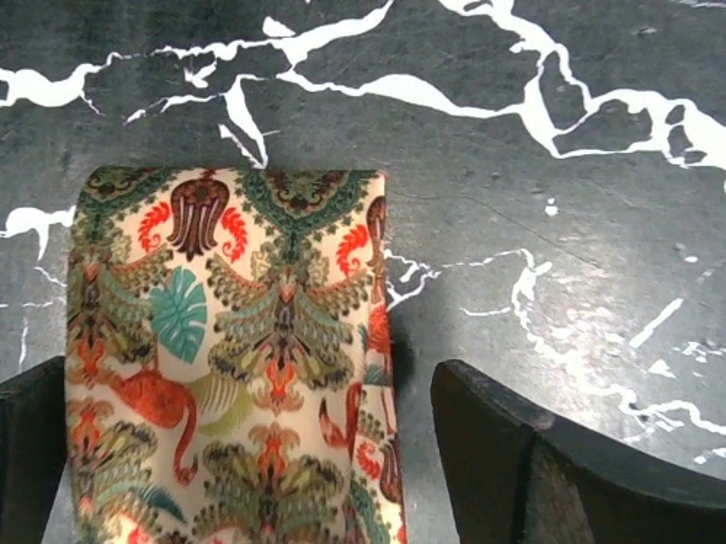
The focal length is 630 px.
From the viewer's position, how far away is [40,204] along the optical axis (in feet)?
0.495

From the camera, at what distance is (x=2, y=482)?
10.0 centimetres

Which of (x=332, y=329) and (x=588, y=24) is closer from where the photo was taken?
(x=332, y=329)

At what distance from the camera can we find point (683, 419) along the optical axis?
0.583ft

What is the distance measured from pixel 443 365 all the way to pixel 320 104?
7.1 cm

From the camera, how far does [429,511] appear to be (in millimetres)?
170

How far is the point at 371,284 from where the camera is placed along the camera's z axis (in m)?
0.119

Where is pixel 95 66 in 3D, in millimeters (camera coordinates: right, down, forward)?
(-66, -51, 151)

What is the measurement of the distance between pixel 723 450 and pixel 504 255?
8.1cm

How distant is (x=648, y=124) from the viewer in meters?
0.171

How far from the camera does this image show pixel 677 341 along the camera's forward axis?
0.176m

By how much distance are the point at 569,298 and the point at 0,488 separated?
139 mm

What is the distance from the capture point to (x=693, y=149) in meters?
0.173

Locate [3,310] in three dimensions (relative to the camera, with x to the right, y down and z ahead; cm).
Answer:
(-9.2, 1.0, 15.1)

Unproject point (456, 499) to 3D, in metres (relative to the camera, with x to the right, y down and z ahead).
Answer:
(0.019, 0.047, 0.131)

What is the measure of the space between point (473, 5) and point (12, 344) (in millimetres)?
145

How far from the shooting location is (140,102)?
15.3cm

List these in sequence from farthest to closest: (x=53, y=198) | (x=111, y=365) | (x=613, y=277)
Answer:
(x=613, y=277) > (x=53, y=198) > (x=111, y=365)

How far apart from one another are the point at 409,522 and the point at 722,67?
0.466ft

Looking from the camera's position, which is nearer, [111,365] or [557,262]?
[111,365]

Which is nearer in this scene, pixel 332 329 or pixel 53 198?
pixel 332 329

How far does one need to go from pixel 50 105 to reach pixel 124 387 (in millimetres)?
80

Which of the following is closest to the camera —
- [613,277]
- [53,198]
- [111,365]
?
[111,365]
